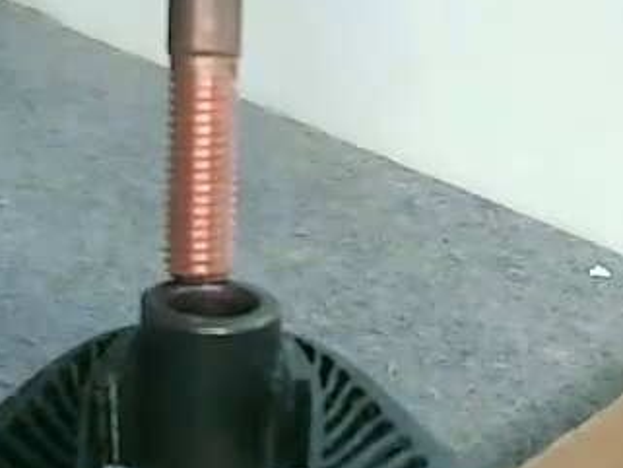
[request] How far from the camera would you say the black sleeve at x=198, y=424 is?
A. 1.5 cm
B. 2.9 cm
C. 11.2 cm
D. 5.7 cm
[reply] C. 11.2 cm
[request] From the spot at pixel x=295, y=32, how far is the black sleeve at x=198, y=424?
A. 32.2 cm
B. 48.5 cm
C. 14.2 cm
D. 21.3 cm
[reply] B. 48.5 cm
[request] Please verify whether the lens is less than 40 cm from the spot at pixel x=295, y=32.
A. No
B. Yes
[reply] A. No
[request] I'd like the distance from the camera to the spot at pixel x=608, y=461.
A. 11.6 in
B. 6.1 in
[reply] A. 11.6 in
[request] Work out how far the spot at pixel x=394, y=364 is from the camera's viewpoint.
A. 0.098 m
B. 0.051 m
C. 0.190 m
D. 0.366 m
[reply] D. 0.366 m
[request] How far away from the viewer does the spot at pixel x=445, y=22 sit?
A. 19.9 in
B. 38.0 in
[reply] A. 19.9 in
